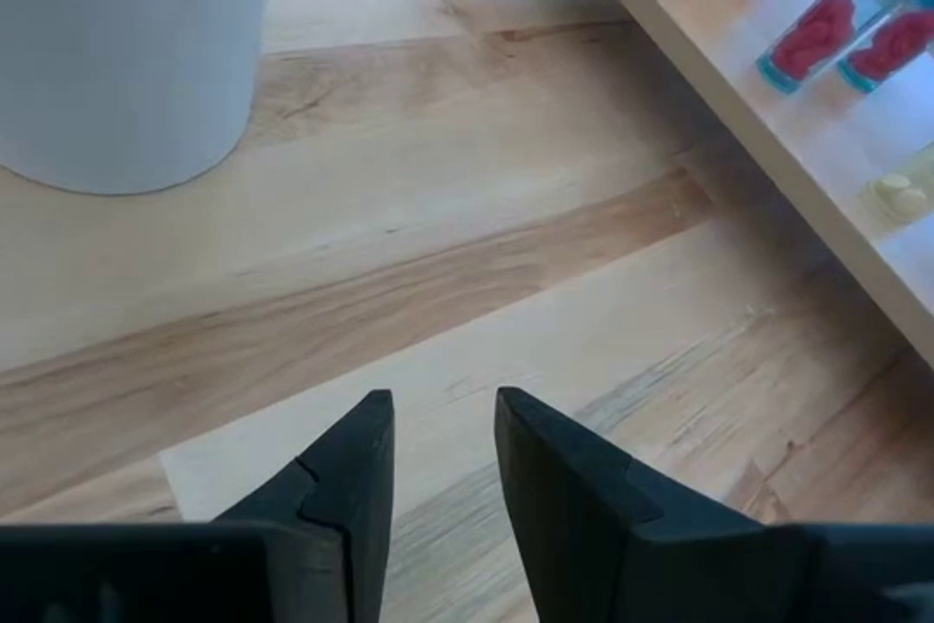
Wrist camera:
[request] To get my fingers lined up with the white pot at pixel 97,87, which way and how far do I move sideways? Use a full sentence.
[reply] I need to move sideways to line up with the white pot at pixel 97,87, and the move is 7.9 centimeters to the left.
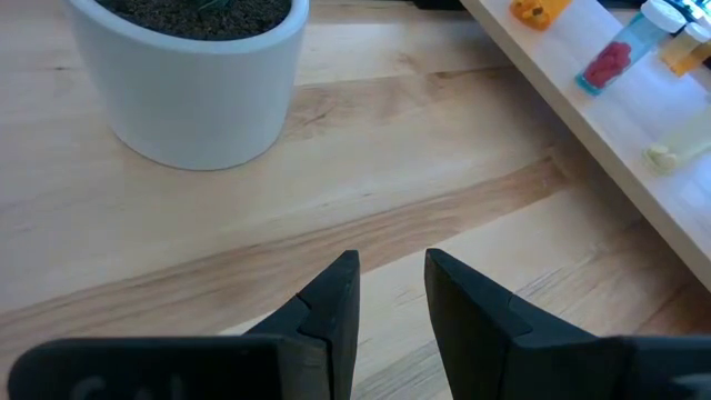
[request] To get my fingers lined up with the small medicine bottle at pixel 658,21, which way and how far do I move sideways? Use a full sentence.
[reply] I need to move sideways to line up with the small medicine bottle at pixel 658,21, and the move is 17.5 centimeters to the right.
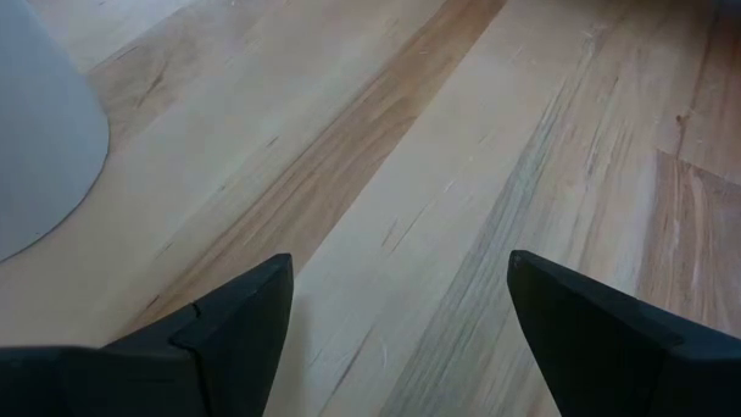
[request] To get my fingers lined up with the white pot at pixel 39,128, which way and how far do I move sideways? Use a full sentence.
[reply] I need to move sideways to line up with the white pot at pixel 39,128, and the move is 10.4 centimeters to the left.
